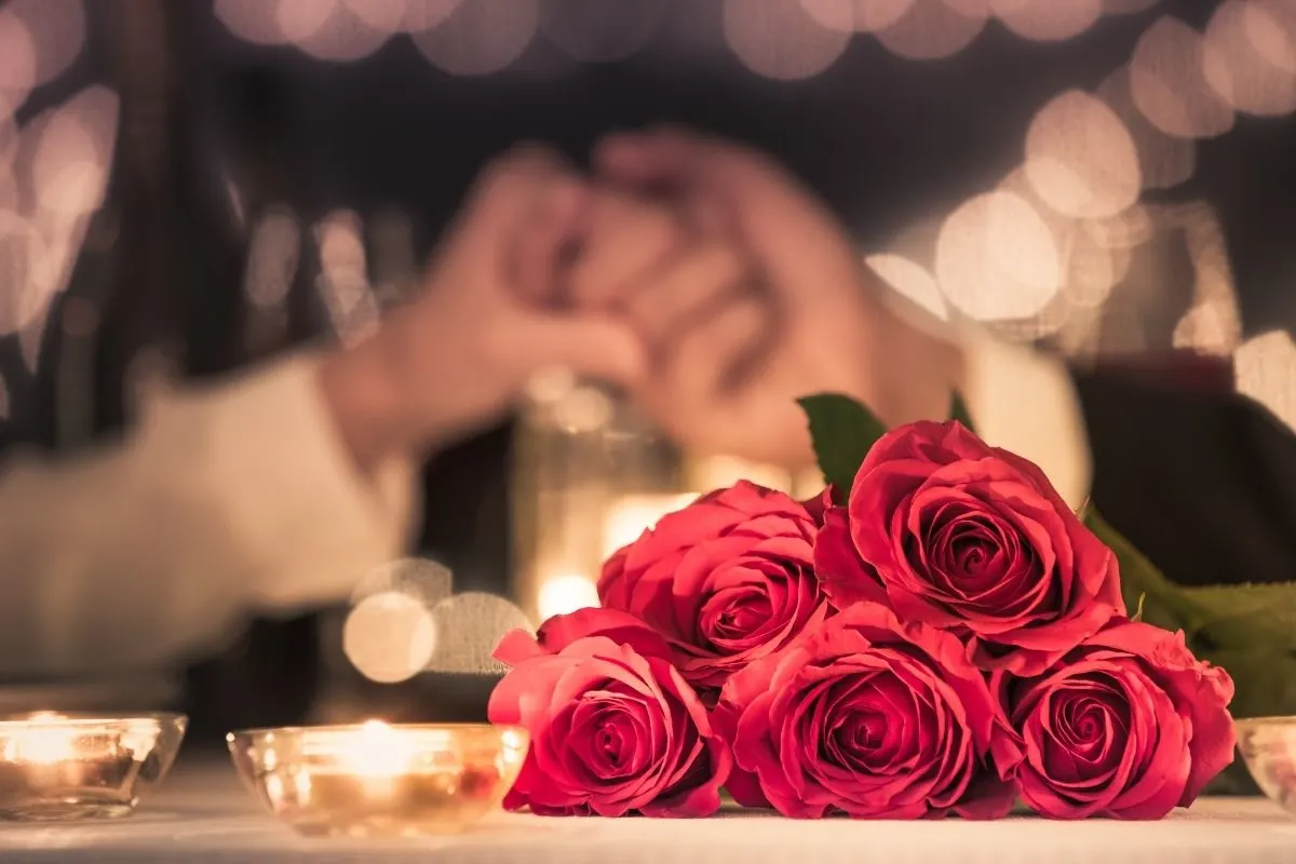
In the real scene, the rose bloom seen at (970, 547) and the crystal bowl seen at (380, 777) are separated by 0.147 meters, point to point.
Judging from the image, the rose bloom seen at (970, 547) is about 0.070 meters long.
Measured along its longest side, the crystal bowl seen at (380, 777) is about 0.063 meters.
